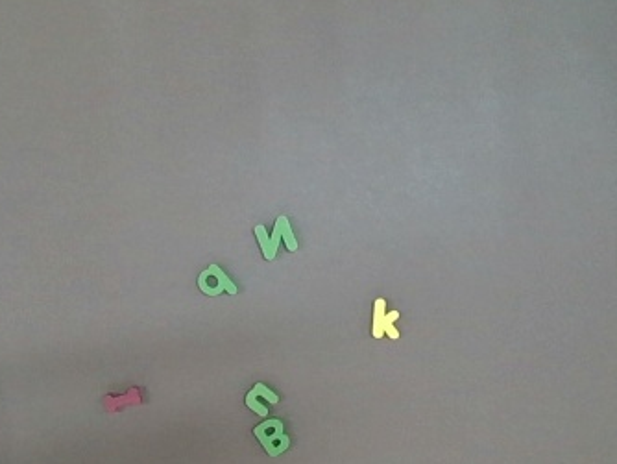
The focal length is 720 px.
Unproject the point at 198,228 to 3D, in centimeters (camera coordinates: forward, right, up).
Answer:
(61.0, -9.4, 0.3)

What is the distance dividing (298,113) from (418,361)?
23.3 centimetres

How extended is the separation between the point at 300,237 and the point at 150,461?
236 mm

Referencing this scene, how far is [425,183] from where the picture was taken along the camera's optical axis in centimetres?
61.7

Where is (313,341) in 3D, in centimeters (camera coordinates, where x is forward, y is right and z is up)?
(61.2, 0.3, -9.4)

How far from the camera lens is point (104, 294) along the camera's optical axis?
60.5cm

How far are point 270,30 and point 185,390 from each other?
31.3cm

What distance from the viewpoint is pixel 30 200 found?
60.4cm

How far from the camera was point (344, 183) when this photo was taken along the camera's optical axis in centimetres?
61.5

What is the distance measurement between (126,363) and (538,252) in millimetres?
363

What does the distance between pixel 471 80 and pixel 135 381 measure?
0.381 meters

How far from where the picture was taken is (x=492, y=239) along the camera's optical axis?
619mm

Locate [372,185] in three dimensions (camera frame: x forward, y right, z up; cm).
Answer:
(61.5, 5.2, 3.7)

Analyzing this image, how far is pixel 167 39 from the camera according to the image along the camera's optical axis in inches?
24.02

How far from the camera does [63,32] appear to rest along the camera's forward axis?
1.991 ft

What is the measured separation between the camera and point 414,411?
0.615 meters

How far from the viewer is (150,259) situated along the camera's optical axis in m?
0.607

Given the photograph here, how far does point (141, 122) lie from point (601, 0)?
15.31 inches
